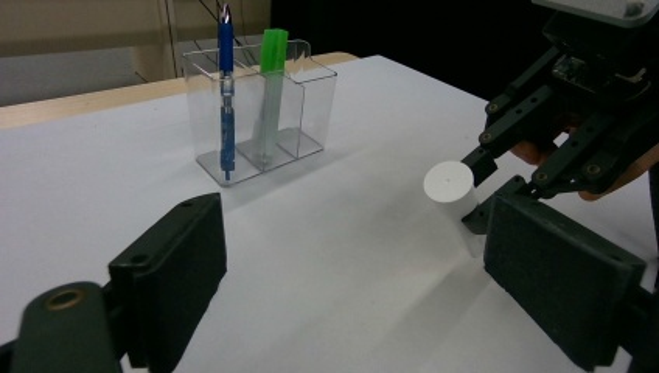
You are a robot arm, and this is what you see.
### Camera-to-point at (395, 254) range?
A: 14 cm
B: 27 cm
B

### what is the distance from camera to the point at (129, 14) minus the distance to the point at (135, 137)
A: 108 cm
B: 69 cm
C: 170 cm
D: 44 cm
A

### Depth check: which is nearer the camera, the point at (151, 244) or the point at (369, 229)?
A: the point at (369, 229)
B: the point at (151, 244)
B

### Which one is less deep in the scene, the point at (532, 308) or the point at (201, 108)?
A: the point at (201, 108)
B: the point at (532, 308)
B

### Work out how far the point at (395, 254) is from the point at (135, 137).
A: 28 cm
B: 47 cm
A

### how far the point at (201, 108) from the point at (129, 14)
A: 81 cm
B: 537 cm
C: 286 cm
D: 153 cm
D

